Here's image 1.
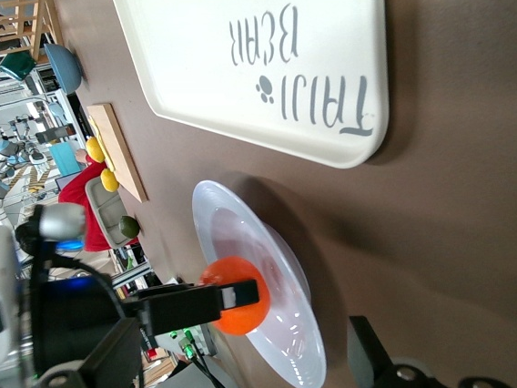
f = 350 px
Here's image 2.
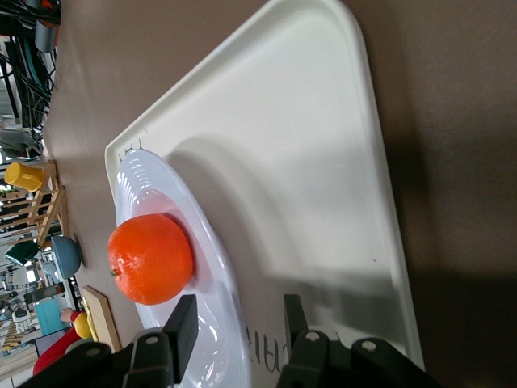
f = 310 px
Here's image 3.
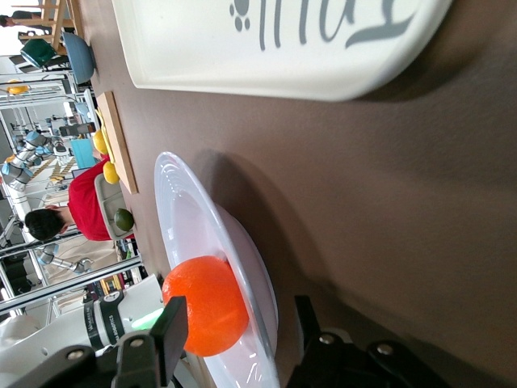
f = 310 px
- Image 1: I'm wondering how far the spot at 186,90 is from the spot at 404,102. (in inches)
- approximately 10.2 inches
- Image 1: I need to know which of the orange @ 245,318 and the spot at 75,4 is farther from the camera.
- the spot at 75,4
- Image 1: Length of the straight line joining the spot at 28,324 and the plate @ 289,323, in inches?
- approximately 8.6 inches
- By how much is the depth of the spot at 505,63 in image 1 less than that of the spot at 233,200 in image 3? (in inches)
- 4.2 inches
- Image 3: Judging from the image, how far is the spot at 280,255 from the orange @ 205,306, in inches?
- approximately 2.3 inches
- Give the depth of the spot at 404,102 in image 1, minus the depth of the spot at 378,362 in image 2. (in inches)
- 2.3 inches
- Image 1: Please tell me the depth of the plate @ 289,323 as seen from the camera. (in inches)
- approximately 13.7 inches
